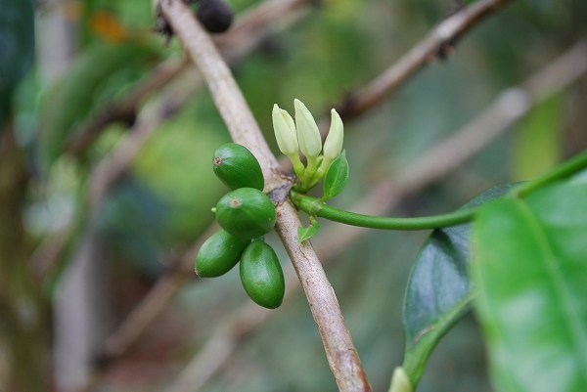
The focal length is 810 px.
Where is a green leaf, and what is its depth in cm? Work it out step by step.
Location: (438, 287)
Opposite edges: (407, 371), (491, 188)
Size in pixels = sqrt((491 - 407)**2 + (371 - 188)**2) = 201 px
Real size ~ 3.9 cm
Distance from the camera = focal length * real size / size in pixels = 810 * 3.9 / 201 = 15.7 cm
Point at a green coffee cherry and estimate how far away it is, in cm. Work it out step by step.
Location: (262, 275)
Opposite edges: (252, 242), (272, 308)
Size in pixels = sqrt((272 - 252)**2 + (308 - 242)**2) = 69 px
Real size ~ 1.4 cm
Distance from the camera = focal length * real size / size in pixels = 810 * 1.4 / 69 = 16.4 cm
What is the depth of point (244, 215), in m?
0.16
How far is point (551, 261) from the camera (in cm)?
13.5
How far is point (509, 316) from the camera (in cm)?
12.7
